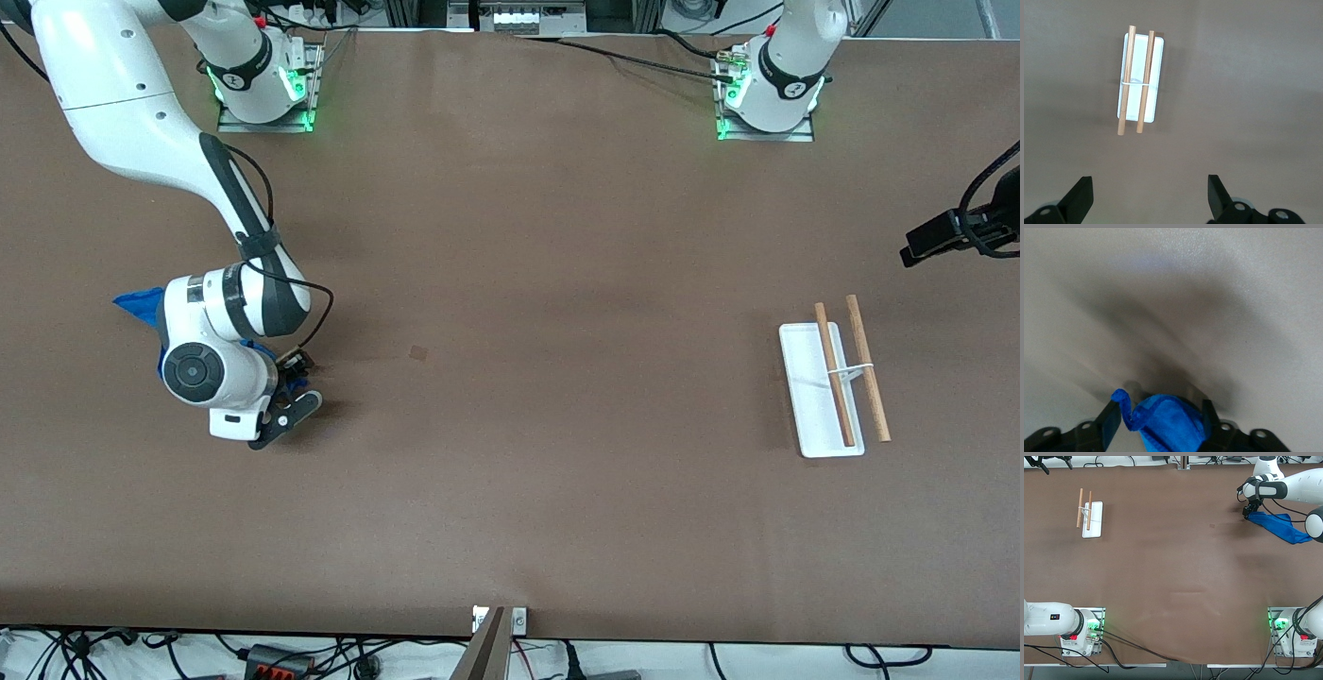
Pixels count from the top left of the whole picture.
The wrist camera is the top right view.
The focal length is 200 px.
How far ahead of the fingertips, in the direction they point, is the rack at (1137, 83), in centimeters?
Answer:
28.4
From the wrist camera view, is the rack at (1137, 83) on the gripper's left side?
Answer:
yep
